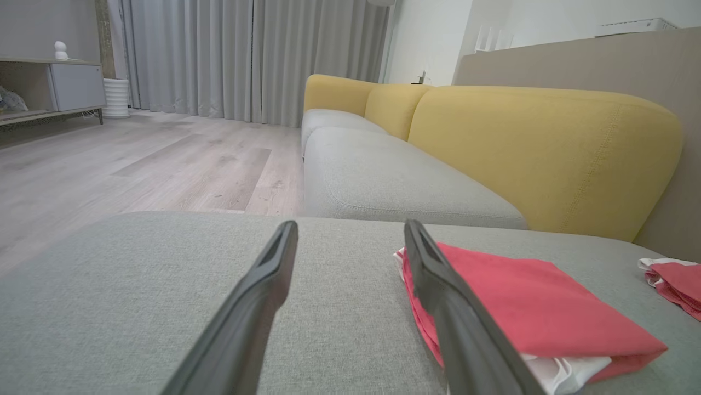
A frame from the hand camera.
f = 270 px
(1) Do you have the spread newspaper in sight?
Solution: no
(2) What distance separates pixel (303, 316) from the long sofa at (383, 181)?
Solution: 511 millimeters
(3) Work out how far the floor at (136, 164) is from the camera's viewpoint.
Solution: 1503 millimeters
